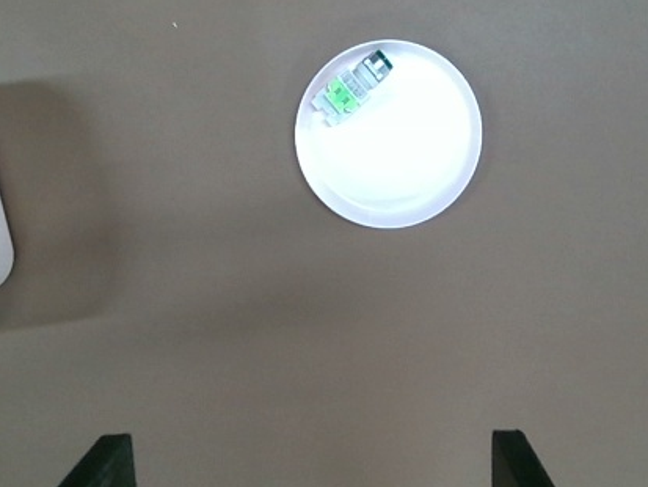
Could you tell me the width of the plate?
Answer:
18.3 cm
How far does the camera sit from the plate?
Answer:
61.5 cm
